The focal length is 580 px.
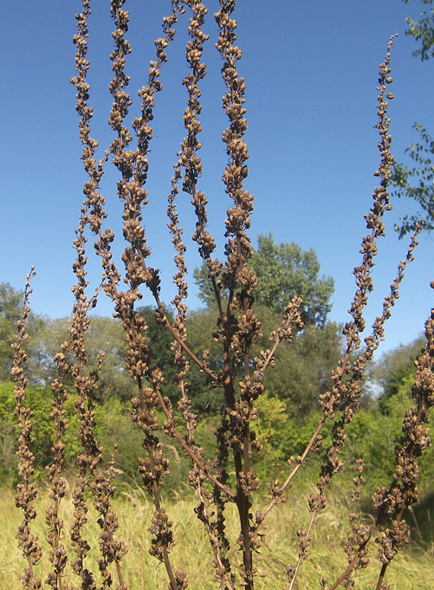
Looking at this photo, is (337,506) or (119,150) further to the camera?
(337,506)

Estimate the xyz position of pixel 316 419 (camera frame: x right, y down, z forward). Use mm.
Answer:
(3262, 4085, 19100)

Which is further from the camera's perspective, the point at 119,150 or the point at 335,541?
the point at 335,541

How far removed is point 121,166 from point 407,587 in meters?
5.96

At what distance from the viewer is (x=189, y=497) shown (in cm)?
1068

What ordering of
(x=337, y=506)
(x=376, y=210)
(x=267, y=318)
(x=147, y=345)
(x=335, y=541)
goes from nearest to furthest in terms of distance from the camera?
(x=147, y=345), (x=376, y=210), (x=335, y=541), (x=337, y=506), (x=267, y=318)

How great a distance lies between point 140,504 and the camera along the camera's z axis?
8.25 metres

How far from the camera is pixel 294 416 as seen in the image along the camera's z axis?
25.1 metres

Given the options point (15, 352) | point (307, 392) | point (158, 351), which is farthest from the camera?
point (307, 392)

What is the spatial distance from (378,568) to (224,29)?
6984 millimetres

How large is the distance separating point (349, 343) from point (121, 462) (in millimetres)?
13505

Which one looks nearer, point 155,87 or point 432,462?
point 155,87

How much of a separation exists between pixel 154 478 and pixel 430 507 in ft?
43.7

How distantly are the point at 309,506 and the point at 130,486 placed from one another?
1059cm

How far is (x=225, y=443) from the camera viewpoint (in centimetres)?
134

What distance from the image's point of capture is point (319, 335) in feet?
97.7

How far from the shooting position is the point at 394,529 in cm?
121

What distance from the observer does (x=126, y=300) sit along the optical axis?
4.07ft

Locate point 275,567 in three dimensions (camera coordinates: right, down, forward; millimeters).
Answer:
(655, 3085, 6641)

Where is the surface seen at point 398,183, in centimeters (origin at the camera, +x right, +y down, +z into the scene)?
(287, -178, 916)

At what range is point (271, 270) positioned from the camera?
120 ft

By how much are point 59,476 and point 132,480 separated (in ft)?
34.0

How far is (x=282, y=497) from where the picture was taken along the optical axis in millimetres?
1280
